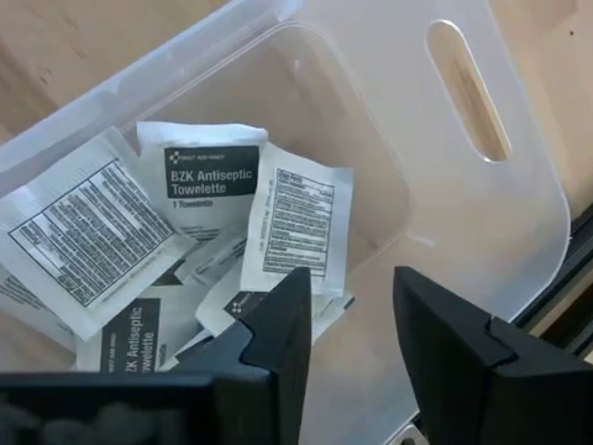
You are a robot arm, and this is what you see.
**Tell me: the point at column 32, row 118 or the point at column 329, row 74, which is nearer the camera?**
point at column 32, row 118

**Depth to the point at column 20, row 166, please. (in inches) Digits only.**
6.1

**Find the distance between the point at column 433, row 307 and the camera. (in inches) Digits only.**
3.1

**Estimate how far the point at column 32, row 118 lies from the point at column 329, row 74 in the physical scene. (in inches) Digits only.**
4.7

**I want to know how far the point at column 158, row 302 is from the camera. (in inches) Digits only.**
6.4

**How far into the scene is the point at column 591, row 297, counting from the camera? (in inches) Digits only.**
10.3

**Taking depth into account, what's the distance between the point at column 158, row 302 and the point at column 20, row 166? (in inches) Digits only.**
2.8

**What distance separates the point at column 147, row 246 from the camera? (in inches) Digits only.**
6.2

